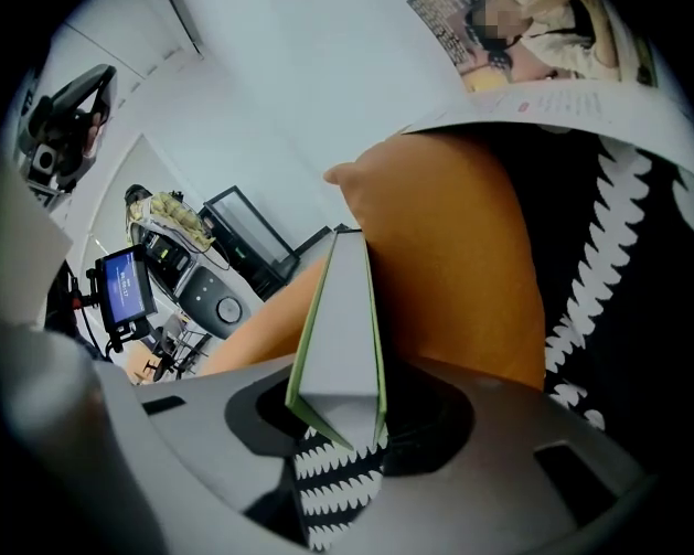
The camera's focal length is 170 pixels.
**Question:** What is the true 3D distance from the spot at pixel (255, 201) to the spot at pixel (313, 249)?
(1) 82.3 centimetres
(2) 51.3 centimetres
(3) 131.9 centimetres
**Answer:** 1

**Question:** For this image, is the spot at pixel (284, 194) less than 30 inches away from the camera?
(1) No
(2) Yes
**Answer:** 1

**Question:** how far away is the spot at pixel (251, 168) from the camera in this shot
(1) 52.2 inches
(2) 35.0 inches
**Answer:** 1

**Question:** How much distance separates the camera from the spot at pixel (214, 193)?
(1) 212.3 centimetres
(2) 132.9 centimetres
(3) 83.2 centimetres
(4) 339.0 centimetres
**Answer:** 2

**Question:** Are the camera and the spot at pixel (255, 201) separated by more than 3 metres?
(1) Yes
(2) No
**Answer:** 2

